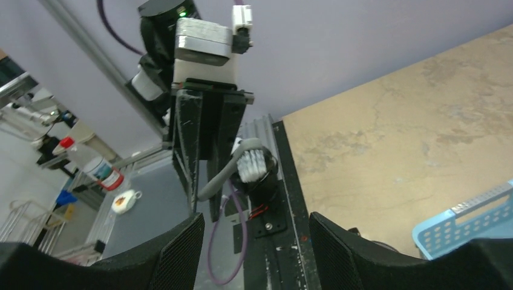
| gripper tip distance to the blue basket at [438, 234] | 333 millimeters. |
